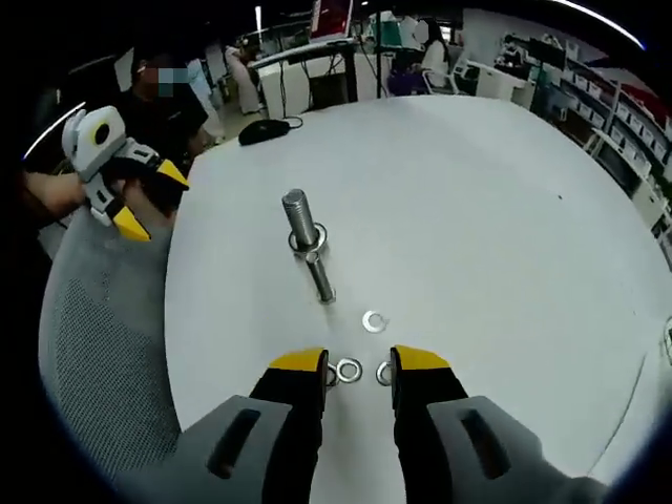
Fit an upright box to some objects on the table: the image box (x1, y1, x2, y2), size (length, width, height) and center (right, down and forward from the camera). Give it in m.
1. silver metal bolt: [306, 252, 335, 303], [0.011, 0.011, 0.061], [-0.010, 0.024, 0.159] m
2. silver metal bolt: [281, 189, 319, 248], [0.019, 0.017, 0.068], [-0.027, -0.021, 0.188] m

